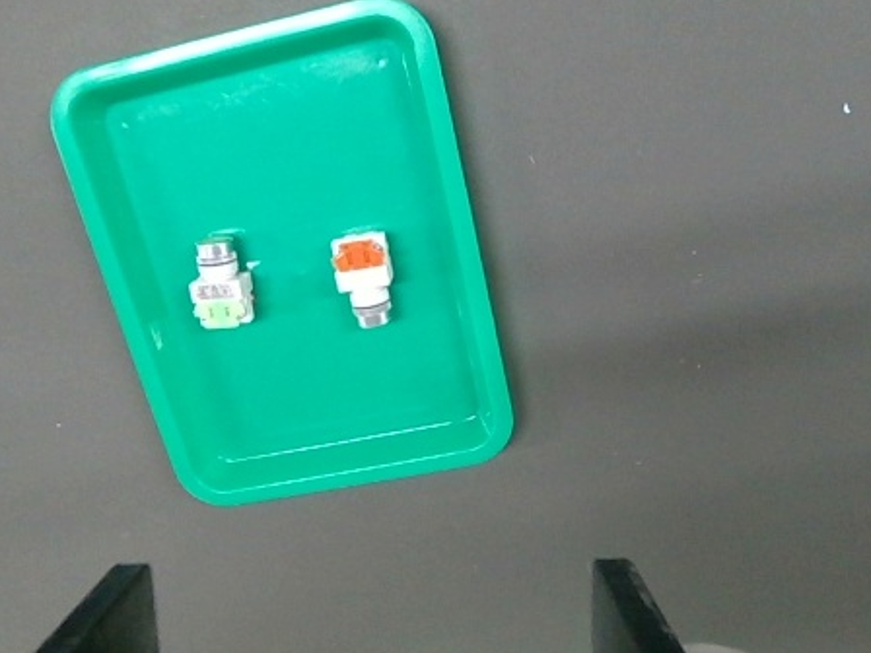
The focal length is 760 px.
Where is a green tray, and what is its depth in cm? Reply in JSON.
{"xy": [286, 135], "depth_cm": 52.1}
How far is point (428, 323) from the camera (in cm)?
55.8
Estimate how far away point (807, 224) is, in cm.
52.0
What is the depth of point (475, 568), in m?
0.625
